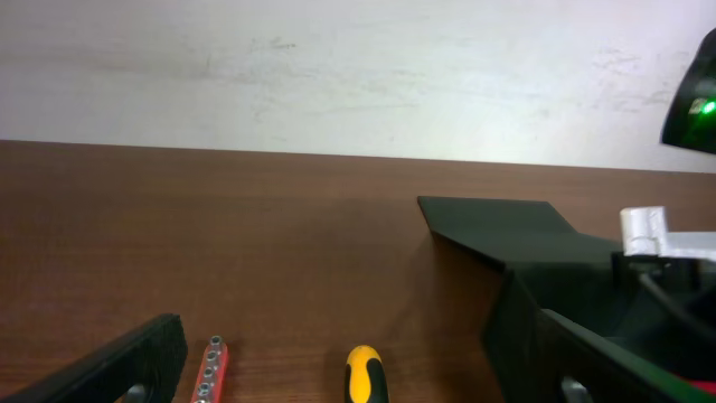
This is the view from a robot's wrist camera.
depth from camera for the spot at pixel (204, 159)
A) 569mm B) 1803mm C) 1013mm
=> A
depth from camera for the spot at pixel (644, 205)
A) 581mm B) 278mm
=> A
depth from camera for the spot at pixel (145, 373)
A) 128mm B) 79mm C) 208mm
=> B
